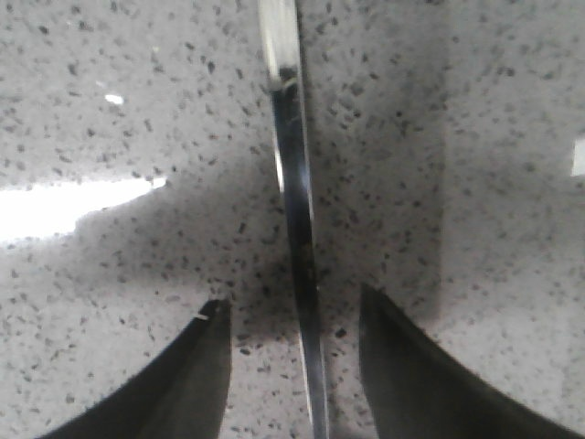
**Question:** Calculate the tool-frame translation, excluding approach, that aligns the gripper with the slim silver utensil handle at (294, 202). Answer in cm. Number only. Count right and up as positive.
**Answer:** (-0.2, 2.9)

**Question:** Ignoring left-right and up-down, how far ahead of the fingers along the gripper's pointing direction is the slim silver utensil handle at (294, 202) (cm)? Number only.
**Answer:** 1.8

